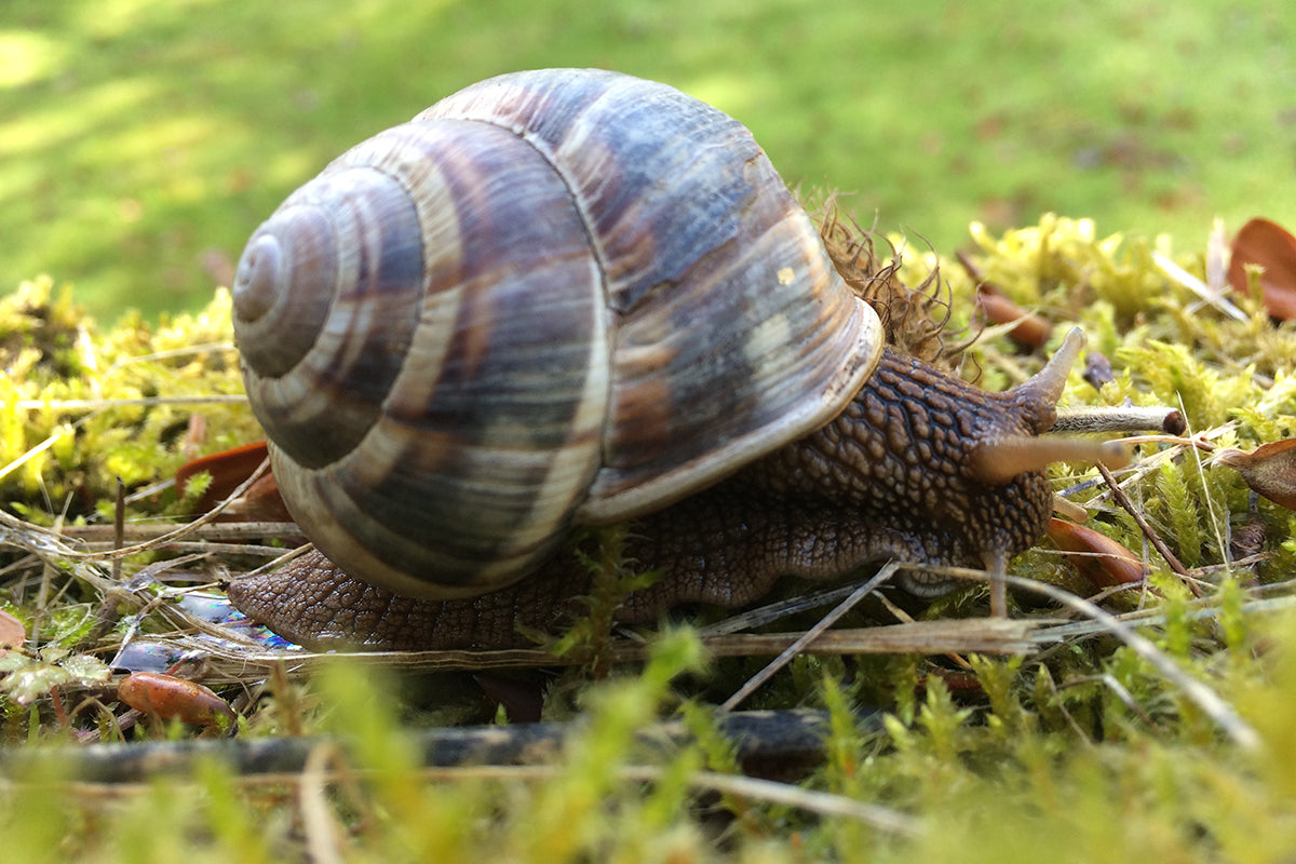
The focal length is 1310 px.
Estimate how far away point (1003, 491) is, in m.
0.090
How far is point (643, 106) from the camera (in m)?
0.087
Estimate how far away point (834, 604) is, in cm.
9.0
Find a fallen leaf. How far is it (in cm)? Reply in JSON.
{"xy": [173, 699], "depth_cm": 9.0}
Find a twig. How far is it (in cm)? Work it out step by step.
Pixel: (809, 636)
Opposite edges: (720, 710), (895, 564)
Span in the image = sqrt((895 - 720)^2 + (710 - 564)^2) = 228 px
Physical span: about 1.5 cm
Depth = focal length * physical span / span in the image = 1310 * 1.5 / 228 = 8.6 cm
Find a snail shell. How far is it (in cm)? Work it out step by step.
Pixel: (534, 324)
Opposite edges: (254, 407), (819, 241)
Span in the image = sqrt((819 - 254)^2 + (407 - 241)^2) = 589 px
Physical span: about 3.8 cm
Depth = focal length * physical span / span in the image = 1310 * 3.8 / 589 = 8.5 cm
